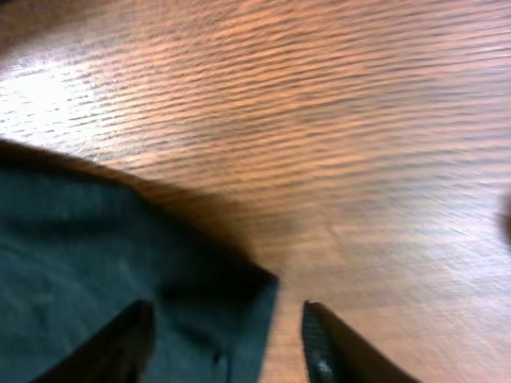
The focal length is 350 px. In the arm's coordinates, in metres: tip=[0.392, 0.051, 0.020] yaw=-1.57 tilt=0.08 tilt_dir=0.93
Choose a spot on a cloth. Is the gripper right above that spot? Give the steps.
Cloth: at (17, 278)
Going straight down, the gripper lands at: (233, 253)
Offset right in the picture ≈ -0.083 m
Offset up in the picture ≈ -0.014 m
Picture right, in the arm's axes = (cos(yaw), sin(yaw)) = (cos(-1.57), sin(-1.57)) = (0.001, -1.000)
Picture up, in the arm's axes = (-sin(yaw), cos(yaw)) = (1.000, 0.001)
Move = offset right · picture right + offset up · picture up = -0.083 · (0.001, -1.000) + (-0.014) · (1.000, 0.001) = (-0.014, 0.083) m
Goal = tip + move = (0.392, 0.051) + (-0.014, 0.083) = (0.378, 0.134) m
Distance to move = √((-0.014)² + 0.083²) = 0.084 m
Lined up (within 0.02 m)? 0.084 ≥ 0.02, so no
